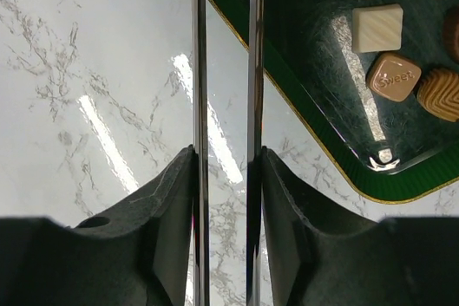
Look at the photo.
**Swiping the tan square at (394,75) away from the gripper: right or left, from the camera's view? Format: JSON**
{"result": "right"}

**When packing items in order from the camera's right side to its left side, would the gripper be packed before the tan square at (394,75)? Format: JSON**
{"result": "no"}

